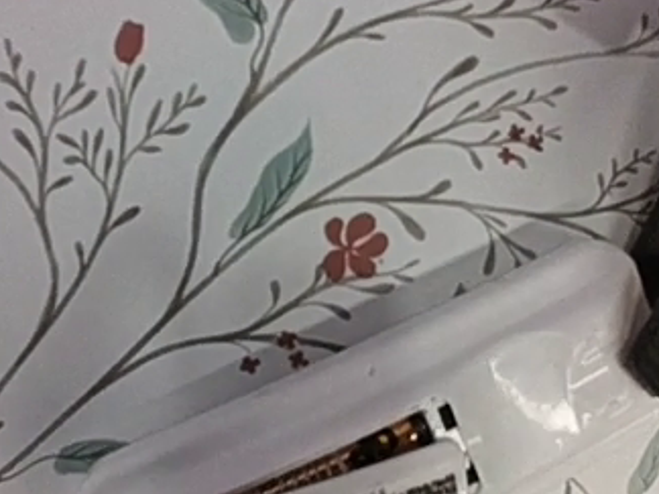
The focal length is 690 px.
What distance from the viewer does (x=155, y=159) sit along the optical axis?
0.144 meters

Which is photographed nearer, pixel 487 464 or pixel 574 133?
pixel 487 464

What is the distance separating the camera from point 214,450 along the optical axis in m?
0.130

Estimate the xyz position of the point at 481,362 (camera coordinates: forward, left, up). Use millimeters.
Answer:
(135, -30, -23)

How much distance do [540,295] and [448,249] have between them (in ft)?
0.082

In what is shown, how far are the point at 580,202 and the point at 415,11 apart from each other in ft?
0.199

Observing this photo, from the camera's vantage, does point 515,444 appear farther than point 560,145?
No

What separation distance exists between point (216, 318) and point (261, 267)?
0.048 feet

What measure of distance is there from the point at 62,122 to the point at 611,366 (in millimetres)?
129

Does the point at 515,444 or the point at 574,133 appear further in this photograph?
the point at 574,133

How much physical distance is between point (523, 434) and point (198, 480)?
0.217 feet

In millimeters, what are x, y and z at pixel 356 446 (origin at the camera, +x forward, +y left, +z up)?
(129, -5, -38)

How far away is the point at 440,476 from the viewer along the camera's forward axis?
13.0cm

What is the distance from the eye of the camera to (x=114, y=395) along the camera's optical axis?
143 millimetres

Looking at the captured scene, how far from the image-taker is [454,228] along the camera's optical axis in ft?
0.511

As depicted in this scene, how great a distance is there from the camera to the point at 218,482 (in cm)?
12.6

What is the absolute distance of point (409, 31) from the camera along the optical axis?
15.3 centimetres

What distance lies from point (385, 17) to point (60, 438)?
0.390ft

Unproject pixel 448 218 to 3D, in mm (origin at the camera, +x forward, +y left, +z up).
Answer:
(155, -27, 6)

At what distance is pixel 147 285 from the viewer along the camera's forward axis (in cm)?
14.4

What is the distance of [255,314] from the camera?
148mm
